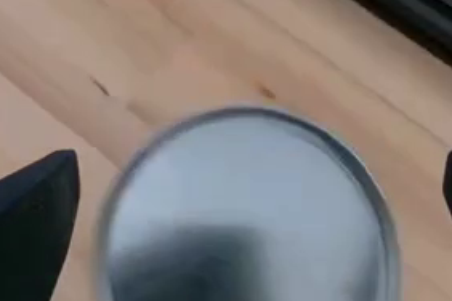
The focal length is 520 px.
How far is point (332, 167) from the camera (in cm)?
23.2
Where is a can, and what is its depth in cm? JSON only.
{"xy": [247, 258], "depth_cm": 21.5}
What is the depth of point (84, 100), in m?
0.237
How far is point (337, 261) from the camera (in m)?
0.217
